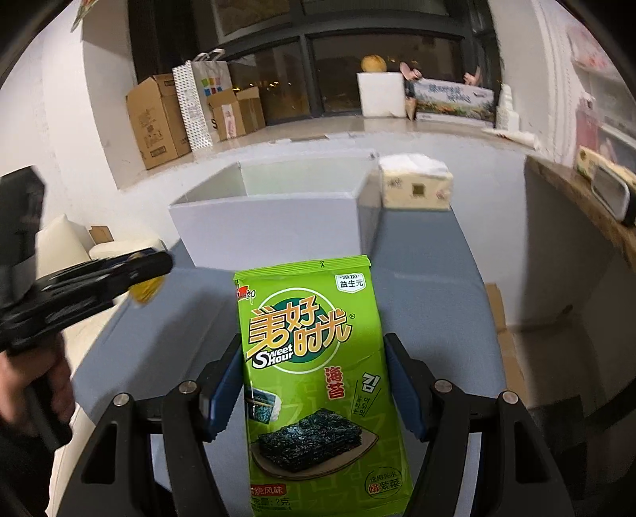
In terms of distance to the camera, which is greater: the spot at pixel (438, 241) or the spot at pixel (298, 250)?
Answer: The spot at pixel (438, 241)
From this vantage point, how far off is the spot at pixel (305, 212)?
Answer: 24.8 cm
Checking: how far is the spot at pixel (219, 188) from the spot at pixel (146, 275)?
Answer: 32.1 cm
